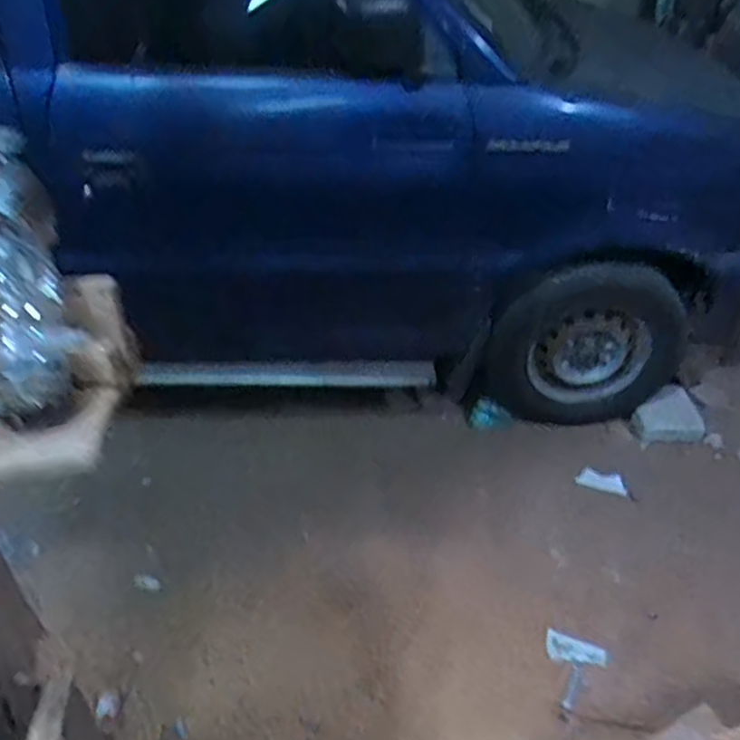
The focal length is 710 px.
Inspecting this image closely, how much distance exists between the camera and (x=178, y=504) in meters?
2.158

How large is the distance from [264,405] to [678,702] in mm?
1420

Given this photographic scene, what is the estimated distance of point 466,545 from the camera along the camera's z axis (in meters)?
1.966

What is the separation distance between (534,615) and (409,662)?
0.349 meters

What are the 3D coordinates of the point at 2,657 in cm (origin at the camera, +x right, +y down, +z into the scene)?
(-52.5, 41.1, 102.5)

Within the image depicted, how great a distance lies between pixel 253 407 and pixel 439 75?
1157 millimetres

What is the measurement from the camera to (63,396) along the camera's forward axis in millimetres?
613

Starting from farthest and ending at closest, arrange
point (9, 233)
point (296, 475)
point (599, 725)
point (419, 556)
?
point (296, 475), point (419, 556), point (599, 725), point (9, 233)

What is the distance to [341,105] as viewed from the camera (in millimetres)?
1887

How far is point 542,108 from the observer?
5.941 ft

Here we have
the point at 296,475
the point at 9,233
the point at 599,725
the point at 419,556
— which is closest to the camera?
the point at 9,233

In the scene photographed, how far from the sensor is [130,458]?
216.6cm

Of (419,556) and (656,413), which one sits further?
(656,413)

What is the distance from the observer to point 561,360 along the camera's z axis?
2308 mm

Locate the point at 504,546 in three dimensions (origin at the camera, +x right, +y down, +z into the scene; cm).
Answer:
(38.4, 50.2, 200.5)

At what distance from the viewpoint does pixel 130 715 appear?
1626mm

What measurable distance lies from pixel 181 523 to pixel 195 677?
52.7 centimetres

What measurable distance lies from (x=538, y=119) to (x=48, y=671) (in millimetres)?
1642

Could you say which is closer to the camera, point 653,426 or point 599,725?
point 599,725

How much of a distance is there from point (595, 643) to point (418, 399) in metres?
0.911

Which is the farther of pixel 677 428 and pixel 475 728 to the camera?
pixel 677 428

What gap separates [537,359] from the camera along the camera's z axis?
230.0 centimetres

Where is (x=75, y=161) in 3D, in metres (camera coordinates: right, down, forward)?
(-0.779, -0.552, 1.892)
